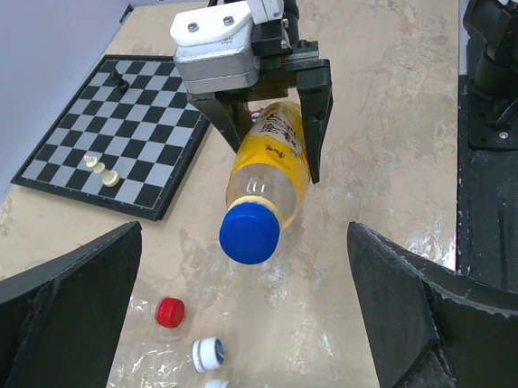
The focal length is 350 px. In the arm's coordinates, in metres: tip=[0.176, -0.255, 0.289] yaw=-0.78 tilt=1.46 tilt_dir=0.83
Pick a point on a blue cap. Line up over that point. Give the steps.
Blue cap: pixel (251, 227)
Going straight down, the gripper lands at: (327, 342)
Offset right in the picture ≈ -0.003 m
Offset up in the picture ≈ 0.015 m
Picture right, in the arm's axes = (cos(yaw), sin(yaw)) = (cos(-0.78), sin(-0.78)) = (0.711, -0.703)
Picture up, in the arm's axes = (-sin(yaw), cos(yaw)) = (0.703, 0.711)
Move = offset right * picture right + offset up * picture up = -0.003 * (0.711, -0.703) + 0.015 * (0.703, 0.711) = (0.008, 0.013) m
New position = tip + move = (0.176, -0.255) + (0.008, 0.013) = (0.184, -0.242) m
Distance to move = sqrt(0.008^2 + 0.013^2) = 0.015 m
Lined up before moving (within 0.02 m)? 0.015 < 0.02, so yes
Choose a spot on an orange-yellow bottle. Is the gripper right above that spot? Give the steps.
Orange-yellow bottle: pixel (269, 180)
Going straight down, the gripper lands at: (327, 342)
Offset right in the picture ≈ 0.002 m
Offset up in the picture ≈ 0.052 m
Picture right, in the arm's axes = (cos(yaw), sin(yaw)) = (cos(-0.78), sin(-0.78)) = (0.711, -0.703)
Picture up, in the arm's axes = (-sin(yaw), cos(yaw)) = (0.703, 0.711)
Move = offset right * picture right + offset up * picture up = 0.002 * (0.711, -0.703) + 0.052 * (0.703, 0.711) = (0.038, 0.036) m
New position = tip + move = (0.176, -0.255) + (0.038, 0.036) = (0.214, -0.219) m
Distance to move = sqrt(0.038^2 + 0.036^2) = 0.052 m
Lined up (within 0.02 m)? 0.052 >= 0.02, so no
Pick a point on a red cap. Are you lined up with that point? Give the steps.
Red cap: pixel (171, 310)
Going straight down, the gripper lands at: (327, 342)
Offset right in the picture ≈ -0.160 m
Offset up in the picture ≈ 0.032 m
Picture right, in the arm's axes = (cos(yaw), sin(yaw)) = (cos(-0.78), sin(-0.78)) = (0.711, -0.703)
Picture up, in the arm's axes = (-sin(yaw), cos(yaw)) = (0.703, 0.711)
Move = offset right * picture right + offset up * picture up = -0.160 * (0.711, -0.703) + 0.032 * (0.703, 0.711) = (-0.091, 0.135) m
New position = tip + move = (0.176, -0.255) + (-0.091, 0.135) = (0.085, -0.120) m
Distance to move = sqrt((-0.091)^2 + 0.135^2) = 0.163 m
Lined up (within 0.02 m)? 0.163 >= 0.02, so no
